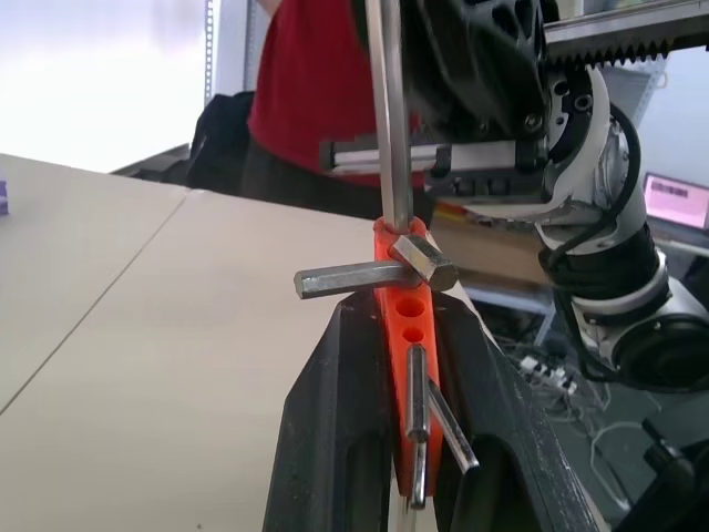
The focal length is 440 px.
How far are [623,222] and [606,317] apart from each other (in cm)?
7.0

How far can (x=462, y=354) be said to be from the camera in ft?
0.231

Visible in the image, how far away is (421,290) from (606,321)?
0.810 feet

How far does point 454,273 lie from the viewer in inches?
3.03

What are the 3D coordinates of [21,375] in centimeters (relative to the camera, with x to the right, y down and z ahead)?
(-21.9, 7.1, 28.1)

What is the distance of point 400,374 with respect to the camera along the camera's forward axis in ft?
0.219

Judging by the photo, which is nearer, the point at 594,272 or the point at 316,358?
the point at 316,358

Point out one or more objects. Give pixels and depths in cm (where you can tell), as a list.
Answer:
- red hex key holder (401,333): 7.2 cm
- loose hex key (388,122)
- red shirt (300,89)

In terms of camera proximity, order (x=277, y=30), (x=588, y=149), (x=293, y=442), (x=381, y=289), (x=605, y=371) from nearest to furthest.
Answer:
1. (x=293, y=442)
2. (x=381, y=289)
3. (x=588, y=149)
4. (x=605, y=371)
5. (x=277, y=30)

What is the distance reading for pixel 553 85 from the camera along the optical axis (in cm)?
15.3

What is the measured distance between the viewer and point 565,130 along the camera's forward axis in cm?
15.7

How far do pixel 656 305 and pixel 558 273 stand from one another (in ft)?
0.199

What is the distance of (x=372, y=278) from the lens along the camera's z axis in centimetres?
7.9

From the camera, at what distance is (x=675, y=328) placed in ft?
0.849

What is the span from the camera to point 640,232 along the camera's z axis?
243mm

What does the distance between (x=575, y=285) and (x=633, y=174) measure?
0.077 m

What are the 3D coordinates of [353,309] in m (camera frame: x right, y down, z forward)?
(0.000, 0.008, 0.082)

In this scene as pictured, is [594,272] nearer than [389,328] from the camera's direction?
No
